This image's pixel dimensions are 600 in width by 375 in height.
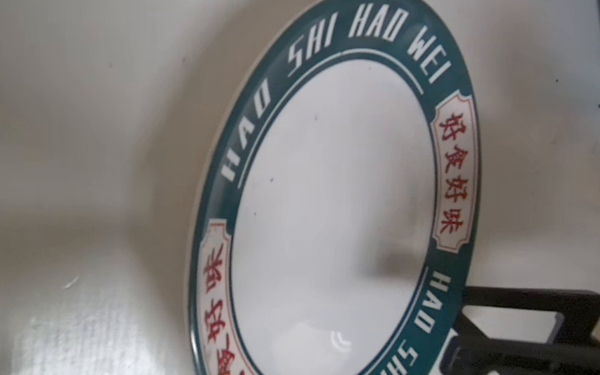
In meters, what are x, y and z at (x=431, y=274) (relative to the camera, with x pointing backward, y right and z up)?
(-0.250, 0.070, -0.046)

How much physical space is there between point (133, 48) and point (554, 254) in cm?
41.9

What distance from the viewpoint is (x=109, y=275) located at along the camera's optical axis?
0.11 m

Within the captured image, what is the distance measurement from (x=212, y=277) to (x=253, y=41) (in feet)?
0.24

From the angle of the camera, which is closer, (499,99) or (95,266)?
(95,266)

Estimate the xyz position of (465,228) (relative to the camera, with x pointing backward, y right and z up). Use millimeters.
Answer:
(-263, 91, -23)

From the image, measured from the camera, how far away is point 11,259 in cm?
9.4

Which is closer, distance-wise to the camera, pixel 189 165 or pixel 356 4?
pixel 189 165

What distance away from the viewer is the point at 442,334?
25.4cm

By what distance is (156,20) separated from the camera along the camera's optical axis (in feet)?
0.37

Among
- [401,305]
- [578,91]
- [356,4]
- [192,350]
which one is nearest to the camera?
[192,350]

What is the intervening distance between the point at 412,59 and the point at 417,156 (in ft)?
0.15

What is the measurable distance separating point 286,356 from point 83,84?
124 millimetres

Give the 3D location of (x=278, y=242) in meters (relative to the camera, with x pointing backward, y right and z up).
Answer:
(-0.161, -0.009, -0.020)

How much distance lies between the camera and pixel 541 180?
0.37m

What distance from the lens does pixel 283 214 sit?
16.0 centimetres

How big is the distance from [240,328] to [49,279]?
7.2cm

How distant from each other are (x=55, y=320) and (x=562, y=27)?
37.3 cm

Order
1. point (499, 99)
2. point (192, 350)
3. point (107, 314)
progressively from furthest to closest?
point (499, 99) > point (192, 350) > point (107, 314)

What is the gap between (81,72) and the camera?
3.98 inches

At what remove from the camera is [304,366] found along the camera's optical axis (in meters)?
0.18

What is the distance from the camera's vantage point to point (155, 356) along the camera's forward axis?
0.421 feet

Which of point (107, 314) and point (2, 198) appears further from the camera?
point (107, 314)
